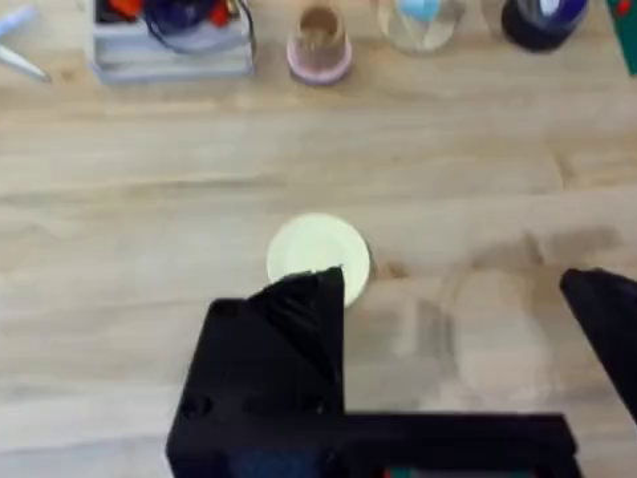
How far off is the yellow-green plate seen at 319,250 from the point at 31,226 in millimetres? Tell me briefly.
Around 321 mm, point to point.
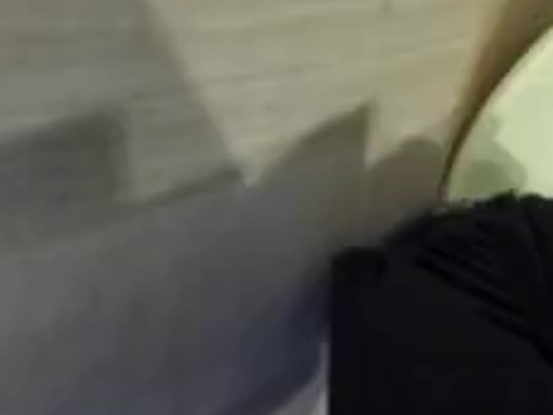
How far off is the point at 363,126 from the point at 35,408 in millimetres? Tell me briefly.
Around 72 mm, point to point.
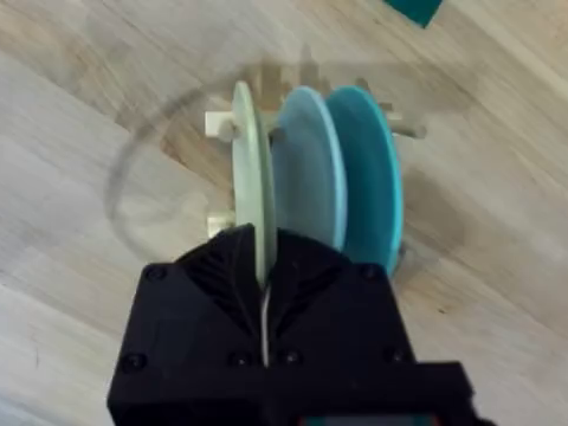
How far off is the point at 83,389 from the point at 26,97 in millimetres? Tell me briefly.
Around 214 mm, point to point.
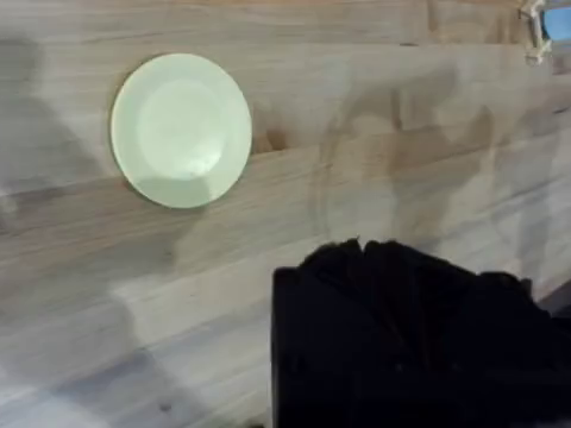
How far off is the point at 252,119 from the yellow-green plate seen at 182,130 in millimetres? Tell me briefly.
Around 68 mm, point to point.
